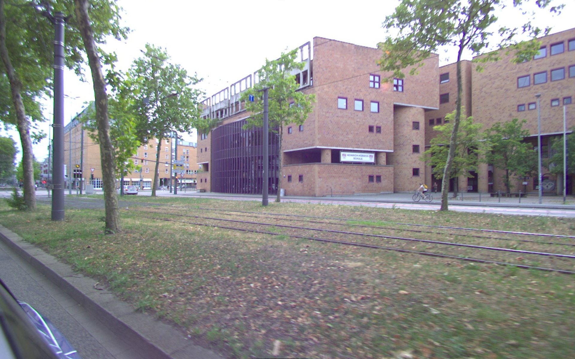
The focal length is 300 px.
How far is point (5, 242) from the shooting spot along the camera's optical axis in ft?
23.7

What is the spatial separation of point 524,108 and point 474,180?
16.4m

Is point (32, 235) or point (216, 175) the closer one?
point (32, 235)

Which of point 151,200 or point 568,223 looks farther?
point 151,200

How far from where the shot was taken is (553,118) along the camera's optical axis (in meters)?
38.4

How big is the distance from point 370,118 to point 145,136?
2856cm

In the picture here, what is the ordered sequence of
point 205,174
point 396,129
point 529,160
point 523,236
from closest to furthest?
point 523,236
point 529,160
point 396,129
point 205,174

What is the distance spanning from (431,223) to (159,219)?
10.4 m

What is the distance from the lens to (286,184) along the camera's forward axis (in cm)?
4204

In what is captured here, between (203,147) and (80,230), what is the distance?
5958 cm

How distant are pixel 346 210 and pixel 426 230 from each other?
5.85 metres

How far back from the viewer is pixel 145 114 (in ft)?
98.4

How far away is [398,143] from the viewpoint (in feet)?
143

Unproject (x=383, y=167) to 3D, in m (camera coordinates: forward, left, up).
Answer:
(41.13, -13.80, 1.50)

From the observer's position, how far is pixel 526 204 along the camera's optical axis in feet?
77.0

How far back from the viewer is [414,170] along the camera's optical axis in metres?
47.3

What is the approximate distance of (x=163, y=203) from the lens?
2405cm

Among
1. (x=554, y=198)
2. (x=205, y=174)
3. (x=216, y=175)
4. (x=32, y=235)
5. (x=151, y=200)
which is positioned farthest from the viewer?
(x=205, y=174)

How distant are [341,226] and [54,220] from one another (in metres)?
9.84

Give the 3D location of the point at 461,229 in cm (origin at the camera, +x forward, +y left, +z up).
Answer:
(941, -563, -158)

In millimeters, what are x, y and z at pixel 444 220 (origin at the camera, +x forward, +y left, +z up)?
(11143, -6029, -1508)

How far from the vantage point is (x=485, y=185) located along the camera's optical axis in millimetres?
44657

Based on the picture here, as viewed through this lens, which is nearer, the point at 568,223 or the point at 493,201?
the point at 568,223
